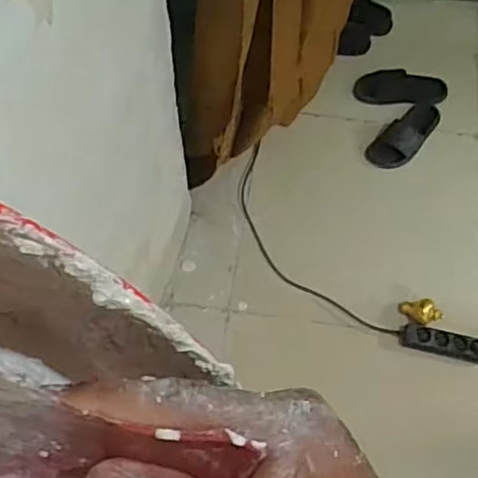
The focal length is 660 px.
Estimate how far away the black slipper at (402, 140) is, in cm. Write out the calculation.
Edges: (430, 104), (378, 167)
Actual span parallel to the image plane ≈ 22.0 cm
Span in the image = √((430 − 378)² + (167 − 104)²) = 82 px
Distance = focal length × actual span ÷ span in the image = 660 × 22.0 ÷ 82 = 177.1 cm
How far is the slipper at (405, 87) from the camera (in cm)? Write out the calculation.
Edges: (352, 87), (447, 87)
Actual span parallel to the image plane ≈ 25.9 cm
Span in the image = 447 − 352 = 95 px
Distance = focal length × actual span ÷ span in the image = 660 × 25.9 ÷ 95 = 179.9 cm
